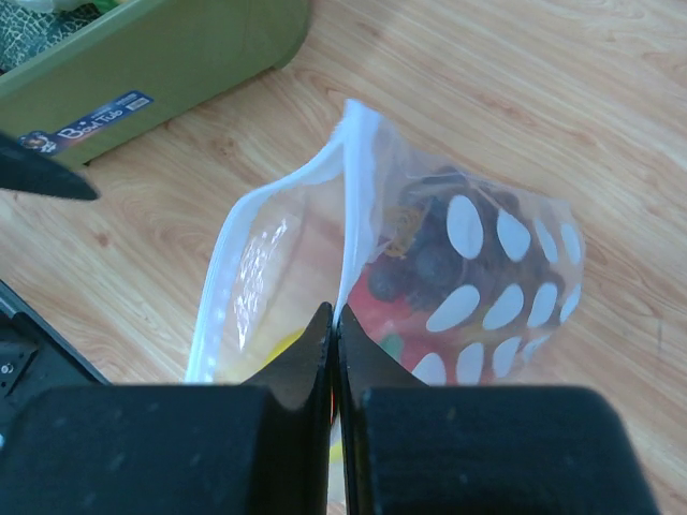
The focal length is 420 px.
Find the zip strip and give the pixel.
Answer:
(349, 215)

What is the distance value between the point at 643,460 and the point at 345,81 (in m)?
0.41

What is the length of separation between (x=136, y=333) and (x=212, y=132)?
0.22m

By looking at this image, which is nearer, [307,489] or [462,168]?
[307,489]

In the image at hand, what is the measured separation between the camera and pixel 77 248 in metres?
0.45

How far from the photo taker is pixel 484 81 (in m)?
0.36

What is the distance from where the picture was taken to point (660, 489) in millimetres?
321

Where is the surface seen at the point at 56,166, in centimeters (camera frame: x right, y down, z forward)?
(-9.1, -2.8, 13.2)

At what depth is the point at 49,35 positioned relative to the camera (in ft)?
0.99

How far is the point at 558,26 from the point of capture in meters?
0.35

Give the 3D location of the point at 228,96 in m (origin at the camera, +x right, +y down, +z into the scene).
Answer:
(-0.112, -0.162, 0.419)

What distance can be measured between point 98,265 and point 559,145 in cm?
46.9

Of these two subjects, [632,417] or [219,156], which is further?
[219,156]

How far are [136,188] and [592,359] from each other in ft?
1.51

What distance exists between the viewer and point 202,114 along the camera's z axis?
0.42 meters

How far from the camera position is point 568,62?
13.70 inches

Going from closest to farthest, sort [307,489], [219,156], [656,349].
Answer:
[307,489], [656,349], [219,156]

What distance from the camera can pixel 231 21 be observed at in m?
0.30
